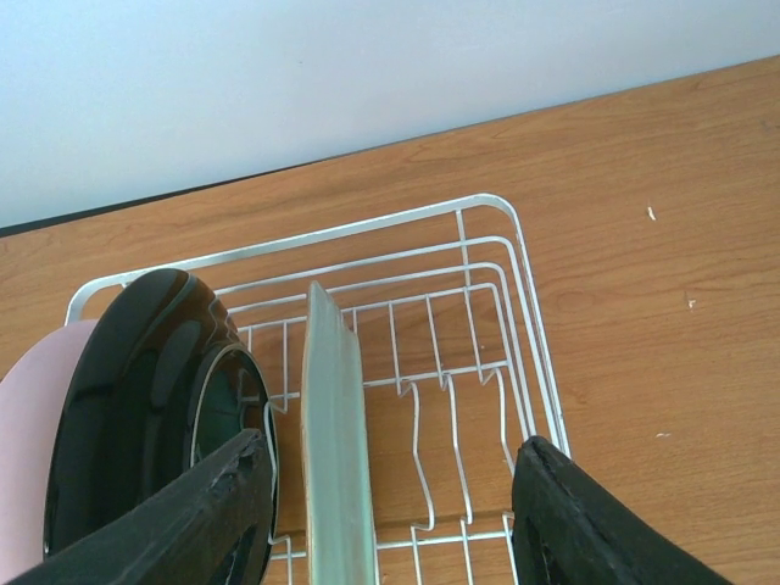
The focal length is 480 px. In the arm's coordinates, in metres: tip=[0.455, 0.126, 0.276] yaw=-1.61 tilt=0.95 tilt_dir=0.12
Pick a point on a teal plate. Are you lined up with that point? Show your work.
Teal plate: pixel (335, 451)
Going straight down, the gripper lands at: (482, 499)
Gap right in the picture ~ -0.045 m
Gap up in the picture ~ 0.012 m
Picture right, in the arm's axes = (cos(yaw), sin(yaw)) = (cos(-1.61), sin(-1.61)) = (-0.039, -0.999)
Picture up, in the arm's axes = (-sin(yaw), cos(yaw)) = (0.999, -0.039)
Move = gap right * picture right + gap up * picture up = -0.045 * (-0.039, -0.999) + 0.012 * (0.999, -0.039) = (0.014, 0.044) m
Target = tip + move = (0.455, 0.126) + (0.014, 0.044) = (0.469, 0.170) m
Distance to move = sqrt(0.014**2 + 0.044**2) = 0.046 m
Lined up (within 0.02 m)? 0.046 >= 0.02, so no
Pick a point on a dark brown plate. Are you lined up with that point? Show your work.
Dark brown plate: pixel (134, 390)
Going straight down, the gripper lands at: (482, 499)
Gap right in the picture ~ -0.122 m
Gap up in the picture ~ 0.034 m
Picture right, in the arm's axes = (cos(yaw), sin(yaw)) = (cos(-1.61), sin(-1.61)) = (-0.039, -0.999)
Picture up, in the arm's axes = (-sin(yaw), cos(yaw)) = (0.999, -0.039)
Move = gap right * picture right + gap up * picture up = -0.122 * (-0.039, -0.999) + 0.034 * (0.999, -0.039) = (0.039, 0.121) m
Target = tip + move = (0.455, 0.126) + (0.039, 0.121) = (0.494, 0.247) m
Distance to move = sqrt(0.039**2 + 0.121**2) = 0.127 m
Lined up (within 0.02 m)? 0.127 >= 0.02, so no
